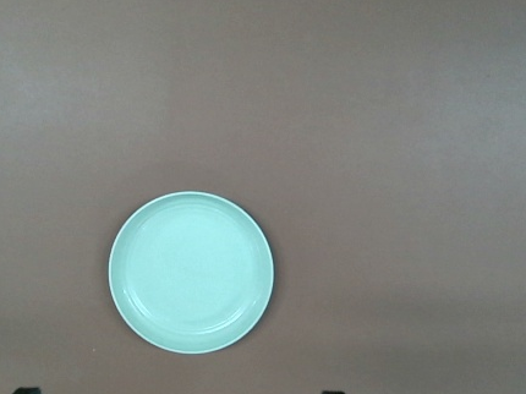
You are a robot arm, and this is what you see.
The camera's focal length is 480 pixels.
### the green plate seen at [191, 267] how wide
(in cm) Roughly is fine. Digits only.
20

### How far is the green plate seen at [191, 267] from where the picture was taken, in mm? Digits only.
590

